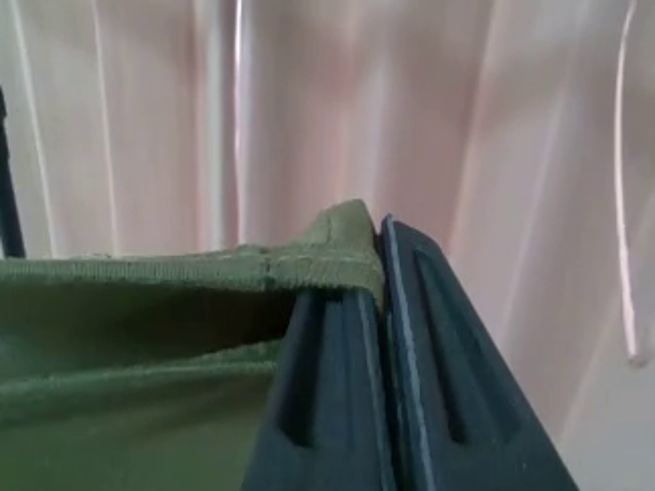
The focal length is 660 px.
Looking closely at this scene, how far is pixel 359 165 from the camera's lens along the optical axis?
736 mm

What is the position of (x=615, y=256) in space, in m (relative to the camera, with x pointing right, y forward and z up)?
(0.299, 0.685, -0.012)

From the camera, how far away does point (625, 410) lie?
0.767 m

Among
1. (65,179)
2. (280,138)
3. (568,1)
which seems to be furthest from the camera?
(65,179)

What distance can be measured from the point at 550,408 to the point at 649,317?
6.93 inches

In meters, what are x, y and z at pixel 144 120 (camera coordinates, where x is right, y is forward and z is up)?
(-0.222, 0.814, 0.152)

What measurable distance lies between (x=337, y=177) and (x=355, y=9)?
0.187 metres

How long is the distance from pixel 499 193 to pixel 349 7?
244 mm

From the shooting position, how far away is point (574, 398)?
30.88 inches

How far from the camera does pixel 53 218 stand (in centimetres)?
98.0

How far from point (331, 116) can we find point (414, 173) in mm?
110

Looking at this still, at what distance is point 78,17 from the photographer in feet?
2.568

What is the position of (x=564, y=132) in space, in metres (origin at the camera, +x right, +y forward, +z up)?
(0.230, 0.645, 0.109)

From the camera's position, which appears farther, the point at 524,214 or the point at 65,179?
the point at 65,179

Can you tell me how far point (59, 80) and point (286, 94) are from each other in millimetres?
324

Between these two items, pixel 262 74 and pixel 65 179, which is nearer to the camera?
pixel 262 74

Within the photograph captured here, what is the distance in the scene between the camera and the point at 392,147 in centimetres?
70.8

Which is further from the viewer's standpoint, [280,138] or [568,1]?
[280,138]

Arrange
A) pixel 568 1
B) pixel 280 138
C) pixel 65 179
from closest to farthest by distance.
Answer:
pixel 568 1
pixel 280 138
pixel 65 179

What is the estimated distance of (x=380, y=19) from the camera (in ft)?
2.145

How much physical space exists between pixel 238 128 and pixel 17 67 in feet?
1.078

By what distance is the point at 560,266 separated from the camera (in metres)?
0.712

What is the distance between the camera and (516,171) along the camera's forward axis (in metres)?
0.682
